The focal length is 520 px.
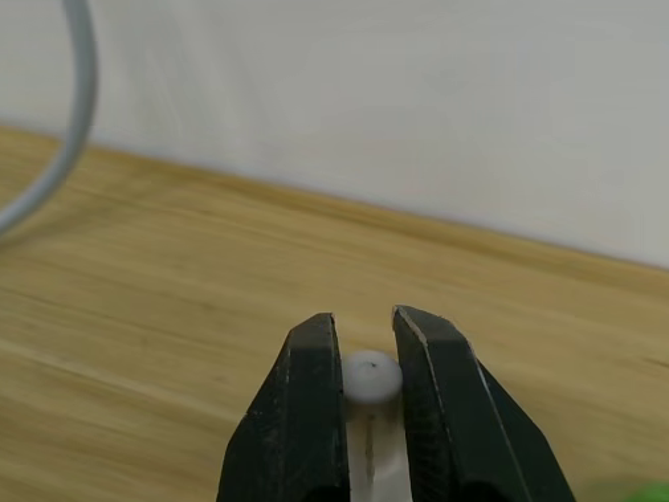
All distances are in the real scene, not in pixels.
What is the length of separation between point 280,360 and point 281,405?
12 millimetres

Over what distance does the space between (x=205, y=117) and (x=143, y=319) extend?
95mm

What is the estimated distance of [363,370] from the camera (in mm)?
88

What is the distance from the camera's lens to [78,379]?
0.470ft

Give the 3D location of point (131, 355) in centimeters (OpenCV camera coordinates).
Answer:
(-6.0, 3.1, 15.1)

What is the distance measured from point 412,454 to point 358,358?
0.018 meters

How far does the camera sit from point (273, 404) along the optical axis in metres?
0.071

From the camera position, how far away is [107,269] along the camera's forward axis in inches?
6.90

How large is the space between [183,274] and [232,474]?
0.404ft

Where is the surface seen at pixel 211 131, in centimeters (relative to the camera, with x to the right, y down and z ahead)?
(-5.2, -5.0, 21.9)

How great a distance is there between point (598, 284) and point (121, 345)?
0.557 feet

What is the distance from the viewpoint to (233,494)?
0.060 metres

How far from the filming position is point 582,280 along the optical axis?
0.196m

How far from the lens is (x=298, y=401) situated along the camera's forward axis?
6.9 centimetres

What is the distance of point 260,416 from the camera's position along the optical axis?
0.069 meters

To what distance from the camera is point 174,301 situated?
0.551 ft

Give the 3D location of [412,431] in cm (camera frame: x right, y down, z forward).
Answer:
(1.2, 2.9, 8.1)

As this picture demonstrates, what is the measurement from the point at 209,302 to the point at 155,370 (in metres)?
0.030
